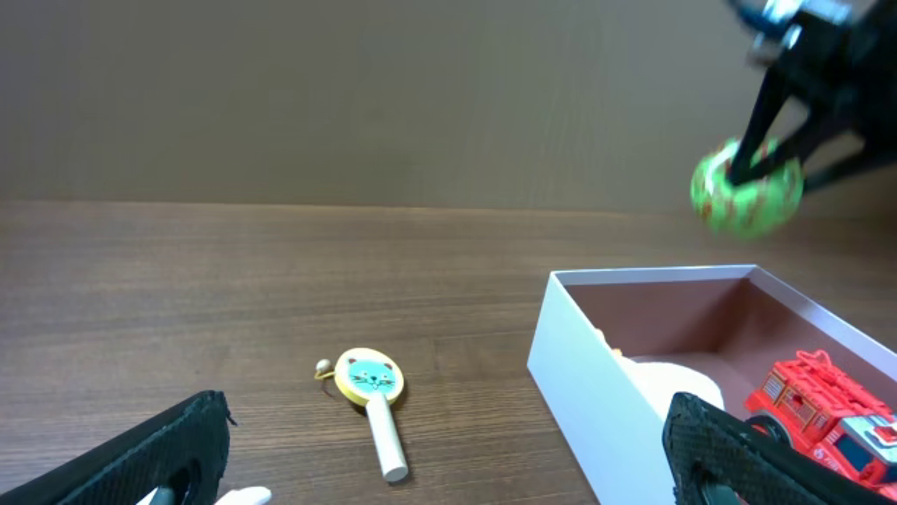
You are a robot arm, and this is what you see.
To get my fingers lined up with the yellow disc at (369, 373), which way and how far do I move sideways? 0.057 metres to the left.
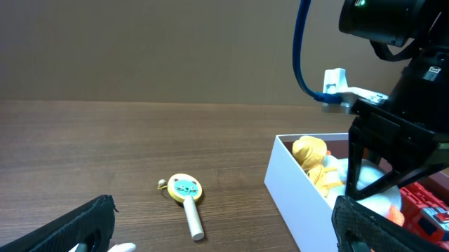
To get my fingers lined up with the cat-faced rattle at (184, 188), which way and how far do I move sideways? 0.056 metres to the left.
